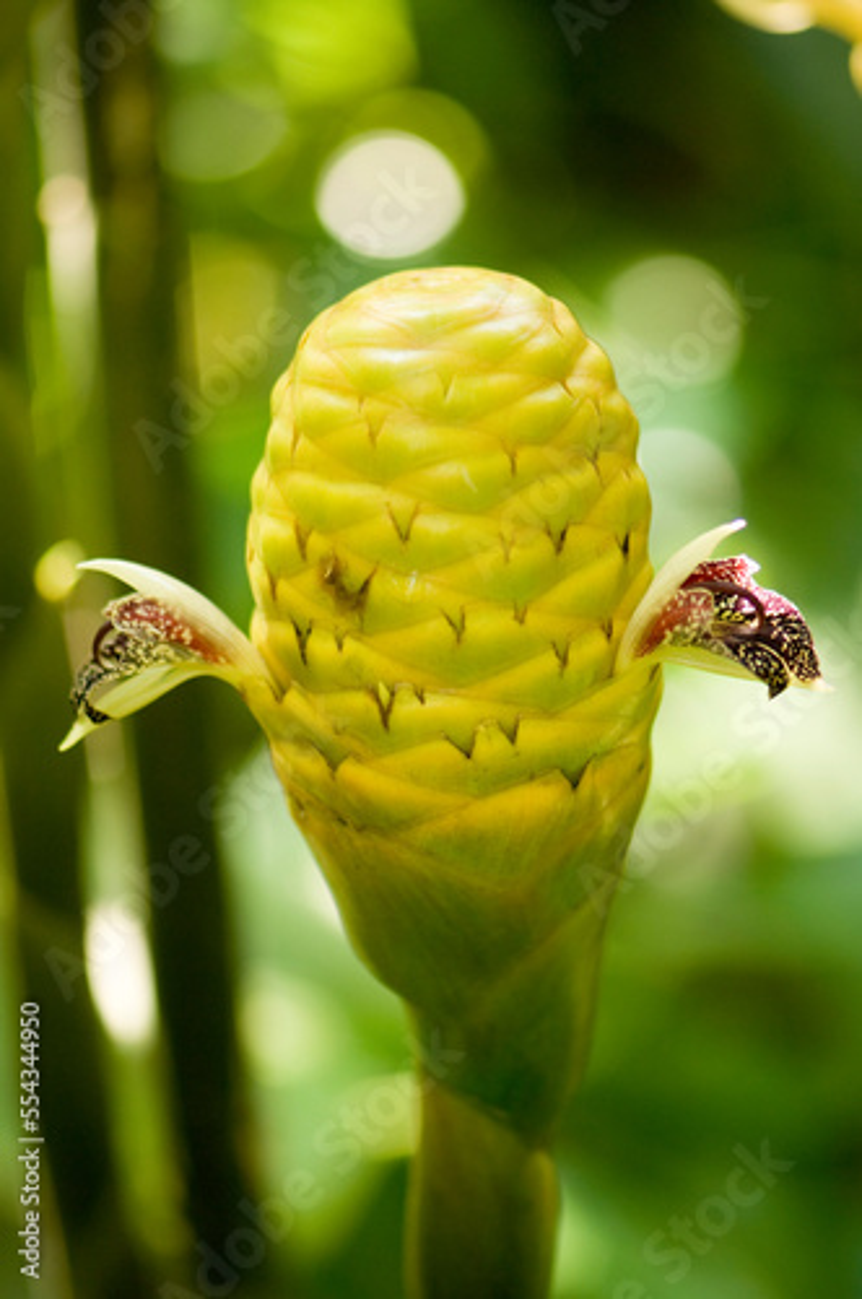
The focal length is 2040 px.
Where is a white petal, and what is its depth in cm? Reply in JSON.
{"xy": [668, 591], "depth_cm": 35.7}
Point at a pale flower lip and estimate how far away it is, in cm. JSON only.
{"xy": [157, 648], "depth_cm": 37.2}
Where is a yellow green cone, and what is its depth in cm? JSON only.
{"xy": [460, 650], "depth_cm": 33.7}
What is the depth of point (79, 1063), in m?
0.478
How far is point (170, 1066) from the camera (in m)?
0.484
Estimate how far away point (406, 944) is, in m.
0.380
